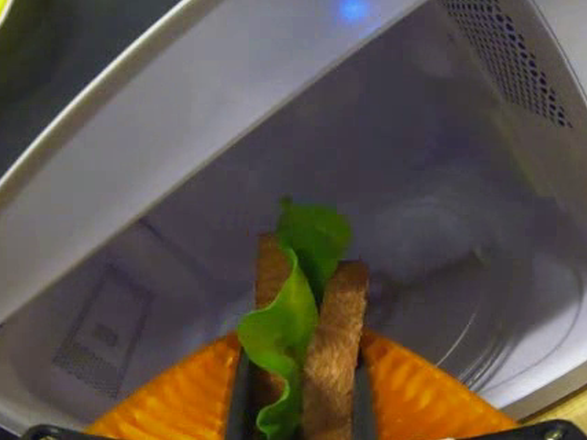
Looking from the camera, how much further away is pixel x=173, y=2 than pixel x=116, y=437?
278 mm behind.
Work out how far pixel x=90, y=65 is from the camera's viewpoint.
Estimated at 381 mm.
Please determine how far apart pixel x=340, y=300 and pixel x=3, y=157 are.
Straight line: 459 mm.
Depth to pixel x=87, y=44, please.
372 mm.
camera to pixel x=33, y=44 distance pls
Estimated at 367 mm.
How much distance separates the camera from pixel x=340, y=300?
Roughly 130 mm from the viewpoint.
